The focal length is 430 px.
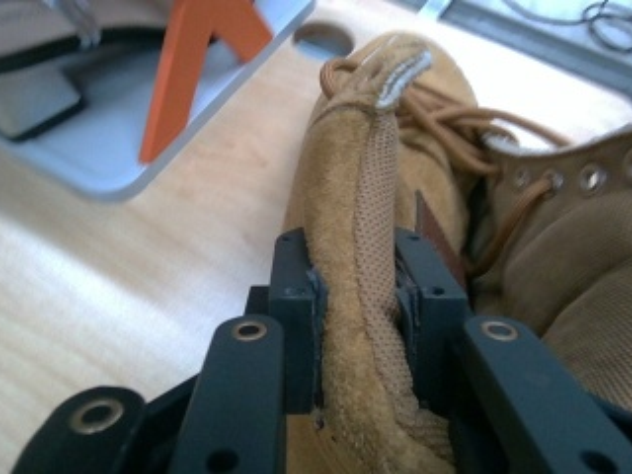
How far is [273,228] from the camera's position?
0.252m

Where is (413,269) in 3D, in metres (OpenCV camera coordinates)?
(0.020, 0.007, 0.088)

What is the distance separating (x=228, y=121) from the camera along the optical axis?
288 mm

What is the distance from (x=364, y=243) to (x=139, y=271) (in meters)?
0.174

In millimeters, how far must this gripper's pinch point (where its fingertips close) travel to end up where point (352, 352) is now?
35

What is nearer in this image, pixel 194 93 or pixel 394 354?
pixel 394 354

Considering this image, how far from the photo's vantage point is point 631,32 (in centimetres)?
152.3

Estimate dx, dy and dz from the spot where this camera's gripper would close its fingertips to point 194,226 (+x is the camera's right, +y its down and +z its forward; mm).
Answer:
(-78, -13, 134)

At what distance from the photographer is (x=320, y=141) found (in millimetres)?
114

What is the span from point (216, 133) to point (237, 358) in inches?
9.48

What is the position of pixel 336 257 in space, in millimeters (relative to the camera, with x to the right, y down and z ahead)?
(4, 4, 91)

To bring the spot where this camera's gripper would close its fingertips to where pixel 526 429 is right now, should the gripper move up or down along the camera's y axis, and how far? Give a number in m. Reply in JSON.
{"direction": "down", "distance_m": 0.017}

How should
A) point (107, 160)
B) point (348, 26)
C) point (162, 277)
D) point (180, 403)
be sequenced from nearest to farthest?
point (180, 403)
point (162, 277)
point (107, 160)
point (348, 26)

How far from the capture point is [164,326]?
217mm

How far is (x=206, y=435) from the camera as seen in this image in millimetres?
50

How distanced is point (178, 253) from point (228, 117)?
4.15 inches

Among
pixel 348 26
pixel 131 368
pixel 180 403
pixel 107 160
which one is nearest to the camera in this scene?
pixel 180 403

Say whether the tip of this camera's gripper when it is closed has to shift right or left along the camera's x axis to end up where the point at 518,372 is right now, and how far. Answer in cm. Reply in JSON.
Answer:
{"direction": "right", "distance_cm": 2.1}

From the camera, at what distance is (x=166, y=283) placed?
22.8cm

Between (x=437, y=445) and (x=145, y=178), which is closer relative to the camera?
(x=437, y=445)

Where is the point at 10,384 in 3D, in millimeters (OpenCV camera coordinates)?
(-142, 68, 196)

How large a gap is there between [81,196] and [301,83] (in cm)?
16.7

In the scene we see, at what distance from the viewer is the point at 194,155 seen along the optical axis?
0.889ft

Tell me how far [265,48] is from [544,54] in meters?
1.425

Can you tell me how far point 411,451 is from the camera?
7.5 cm

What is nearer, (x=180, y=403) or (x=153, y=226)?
(x=180, y=403)

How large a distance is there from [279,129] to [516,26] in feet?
4.983
